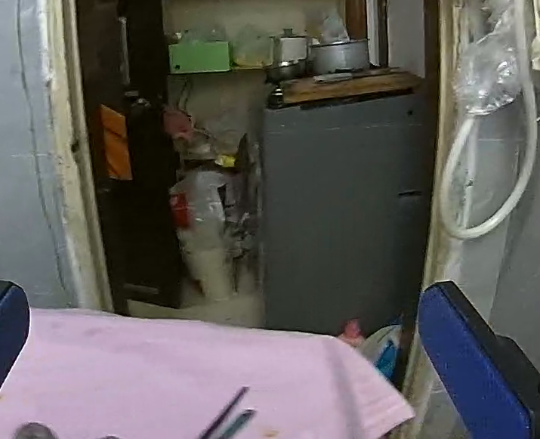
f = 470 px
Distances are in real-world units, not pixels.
Prompt: I'm wondering how far the spot at pixel 11,58 is from the spot at pixel 452,34. Reply in plain English.
Response: Approximately 772 millimetres.

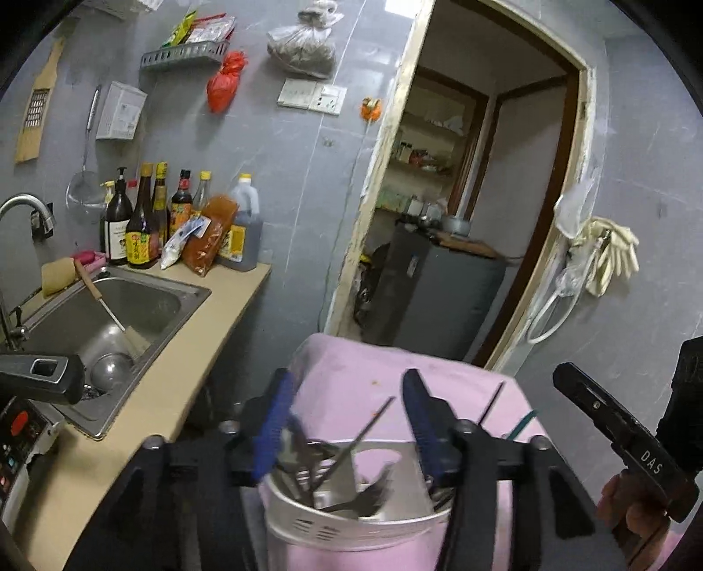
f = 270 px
Prompt: I'm wondering how far the spot at pixel 192,324 is from the spot at pixel 182,297. Reply in plain English.
Response: Approximately 107 millimetres.

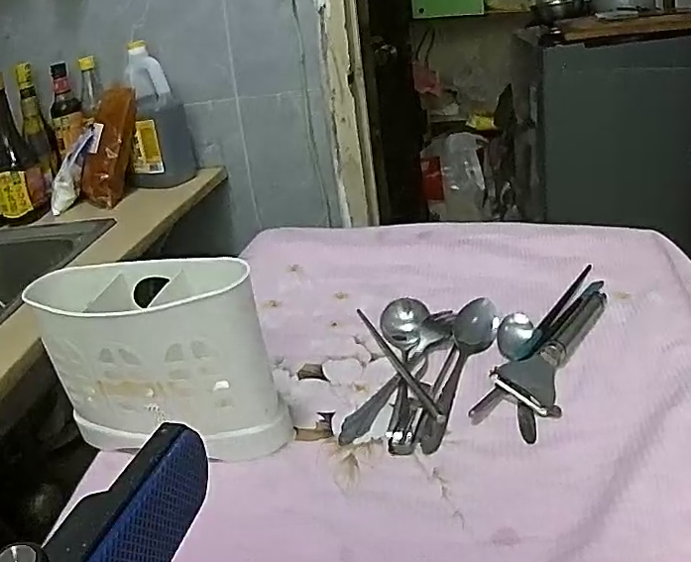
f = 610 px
Prompt: I'm wondering how far the spot at pixel 166,79 is from the spot at pixel 213,191. Reply in plain English.
Response: Approximately 224 millimetres.

